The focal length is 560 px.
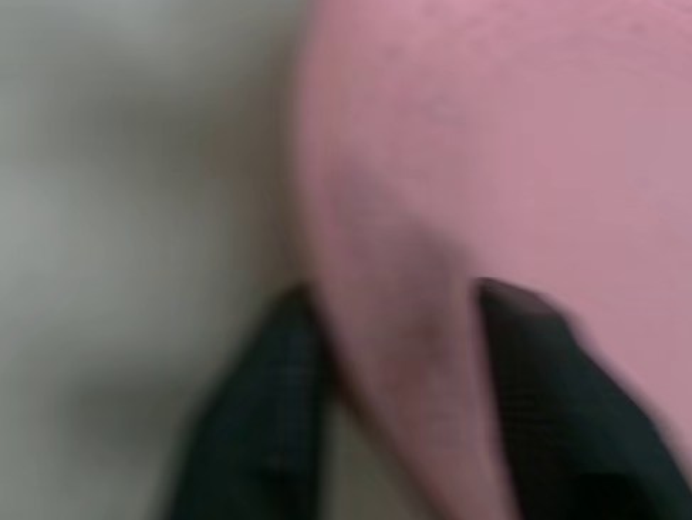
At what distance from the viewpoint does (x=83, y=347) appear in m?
0.10

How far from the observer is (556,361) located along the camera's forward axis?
0.233ft

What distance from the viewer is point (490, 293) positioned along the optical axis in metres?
0.09

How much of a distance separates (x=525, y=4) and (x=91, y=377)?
127 mm

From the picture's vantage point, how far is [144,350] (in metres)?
0.10

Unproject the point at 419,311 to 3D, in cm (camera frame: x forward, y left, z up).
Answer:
(9.8, -1.3, -0.9)

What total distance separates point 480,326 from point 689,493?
35mm

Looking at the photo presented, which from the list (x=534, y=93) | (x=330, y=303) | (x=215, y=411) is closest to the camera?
(x=215, y=411)

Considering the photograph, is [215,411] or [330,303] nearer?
[215,411]

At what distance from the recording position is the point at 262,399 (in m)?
0.07

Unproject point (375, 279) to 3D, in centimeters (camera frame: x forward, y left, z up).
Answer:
(9.8, -0.5, -0.3)

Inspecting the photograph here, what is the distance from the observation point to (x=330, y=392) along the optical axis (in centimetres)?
7.8

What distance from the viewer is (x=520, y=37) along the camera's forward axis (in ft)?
0.44

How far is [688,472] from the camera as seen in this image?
0.202 ft

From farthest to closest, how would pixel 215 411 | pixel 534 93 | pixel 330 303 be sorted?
pixel 534 93 > pixel 330 303 > pixel 215 411

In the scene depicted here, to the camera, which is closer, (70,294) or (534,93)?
(70,294)

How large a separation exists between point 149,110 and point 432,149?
0.06 meters

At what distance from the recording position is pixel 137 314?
99mm

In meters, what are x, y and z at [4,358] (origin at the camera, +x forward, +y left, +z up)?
(0.092, 0.056, -0.016)

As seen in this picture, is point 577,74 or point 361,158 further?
point 577,74

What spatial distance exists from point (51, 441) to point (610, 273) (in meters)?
0.11

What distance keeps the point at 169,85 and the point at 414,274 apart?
0.213 feet

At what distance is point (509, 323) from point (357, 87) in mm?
58
